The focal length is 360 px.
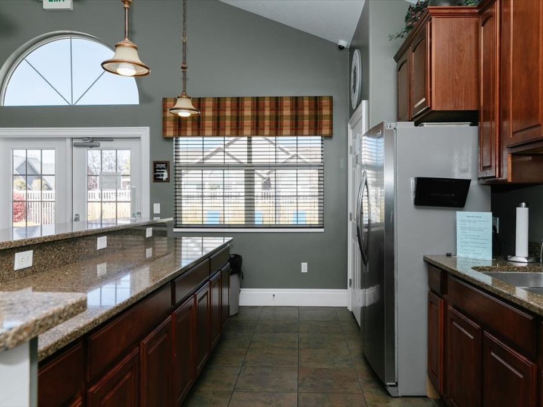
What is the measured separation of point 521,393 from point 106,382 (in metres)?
1.49

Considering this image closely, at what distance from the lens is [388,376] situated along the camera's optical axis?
2.31m

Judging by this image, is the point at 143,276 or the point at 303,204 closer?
the point at 143,276

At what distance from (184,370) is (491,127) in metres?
2.25

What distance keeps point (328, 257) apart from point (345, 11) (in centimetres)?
263

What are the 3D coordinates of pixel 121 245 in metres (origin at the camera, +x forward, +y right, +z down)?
(2.56, -1.05, 0.29)

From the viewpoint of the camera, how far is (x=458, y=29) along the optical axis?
2.30 metres

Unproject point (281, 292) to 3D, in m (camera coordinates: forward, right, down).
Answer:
(4.30, 0.12, 1.06)

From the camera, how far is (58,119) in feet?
14.5

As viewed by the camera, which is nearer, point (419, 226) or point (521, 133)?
point (521, 133)

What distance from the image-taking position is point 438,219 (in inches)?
91.2

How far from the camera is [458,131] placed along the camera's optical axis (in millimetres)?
2292

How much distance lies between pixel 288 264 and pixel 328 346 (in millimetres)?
1348

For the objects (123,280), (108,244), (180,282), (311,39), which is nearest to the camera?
(123,280)

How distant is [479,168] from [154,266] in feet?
6.75

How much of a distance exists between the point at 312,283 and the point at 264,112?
211cm

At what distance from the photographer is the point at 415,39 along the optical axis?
2567 millimetres

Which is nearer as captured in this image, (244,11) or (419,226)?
(419,226)

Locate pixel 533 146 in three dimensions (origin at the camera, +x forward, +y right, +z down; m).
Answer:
(1.72, 1.27, -0.28)

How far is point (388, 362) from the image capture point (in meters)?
2.31

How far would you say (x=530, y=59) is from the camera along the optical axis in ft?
5.51

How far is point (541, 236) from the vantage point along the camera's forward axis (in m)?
2.12

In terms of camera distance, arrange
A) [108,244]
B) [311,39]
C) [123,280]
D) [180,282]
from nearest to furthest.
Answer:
[123,280]
[180,282]
[108,244]
[311,39]
